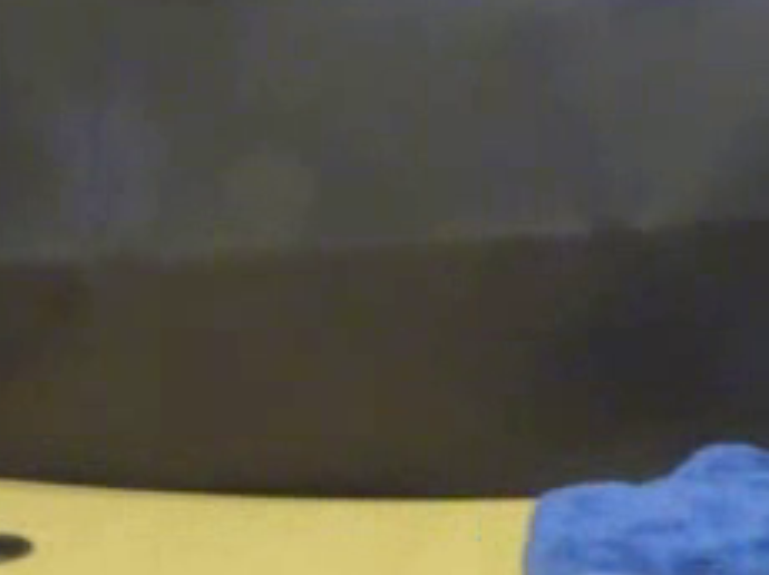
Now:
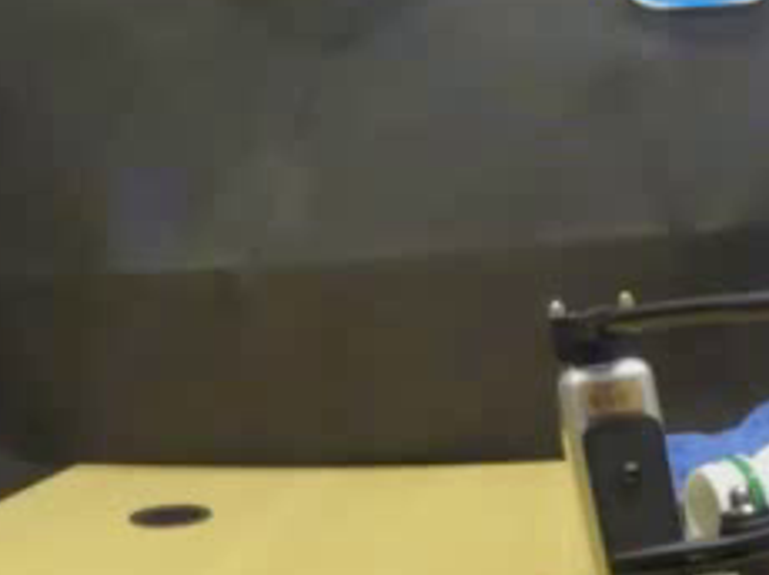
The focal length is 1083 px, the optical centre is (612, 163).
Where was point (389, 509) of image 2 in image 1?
[232, 562]
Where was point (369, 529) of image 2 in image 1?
out of view
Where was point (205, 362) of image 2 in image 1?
[52, 370]
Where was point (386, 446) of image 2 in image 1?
[255, 477]
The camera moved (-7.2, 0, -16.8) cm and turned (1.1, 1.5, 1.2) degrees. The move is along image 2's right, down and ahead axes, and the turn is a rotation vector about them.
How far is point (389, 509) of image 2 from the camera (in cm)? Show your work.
Match in image 1: (232, 562)
Lens distortion: too large to triangulate
Estimated depth ≈ 72.2 cm
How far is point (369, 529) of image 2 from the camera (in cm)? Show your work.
Match in image 1: out of view, so can't triangulate
Estimated depth ≈ 66.8 cm
